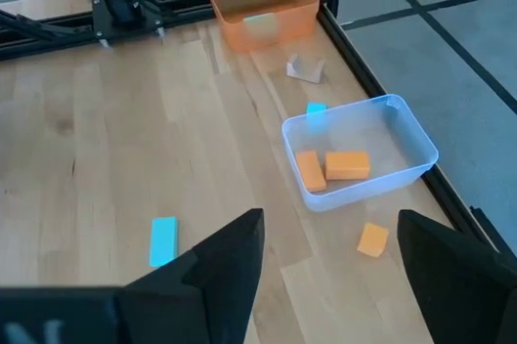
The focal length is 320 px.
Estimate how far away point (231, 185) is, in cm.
46.5
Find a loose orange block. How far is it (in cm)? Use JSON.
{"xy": [372, 239], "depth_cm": 39.9}
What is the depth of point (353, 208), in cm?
45.0
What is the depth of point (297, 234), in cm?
43.0
